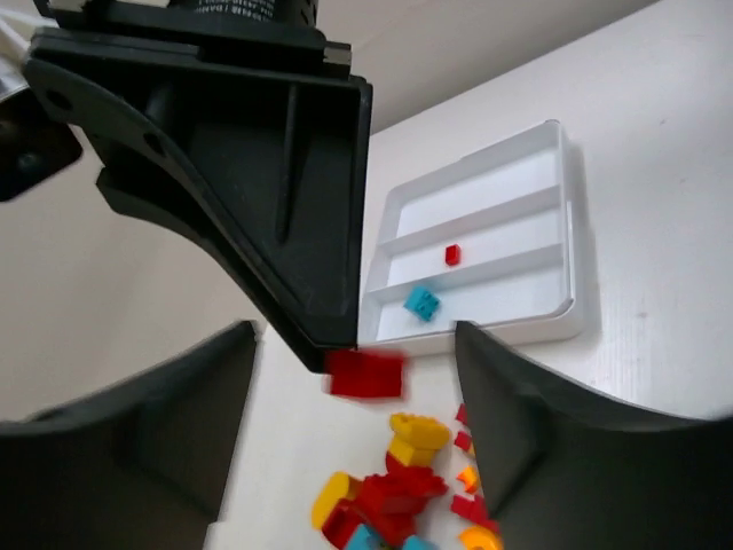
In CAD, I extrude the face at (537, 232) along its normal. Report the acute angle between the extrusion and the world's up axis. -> Around 1°
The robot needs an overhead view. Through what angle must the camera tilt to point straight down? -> Around 53°
